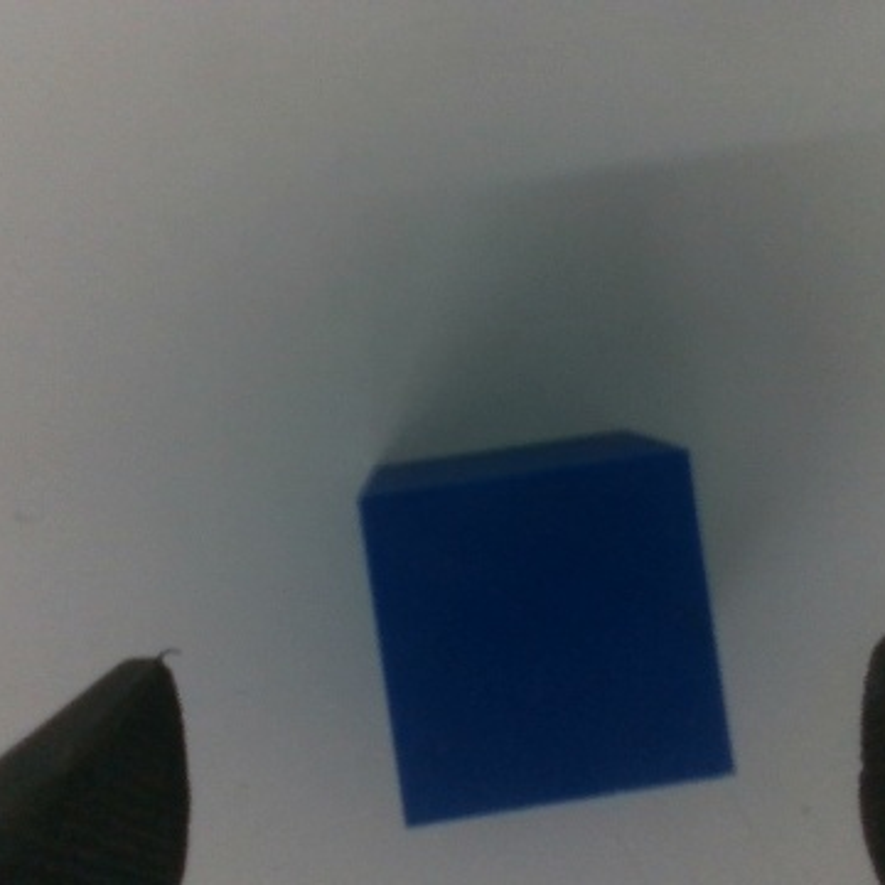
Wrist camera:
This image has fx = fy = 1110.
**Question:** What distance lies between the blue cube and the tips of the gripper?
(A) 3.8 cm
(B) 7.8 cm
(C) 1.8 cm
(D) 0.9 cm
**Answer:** (A)

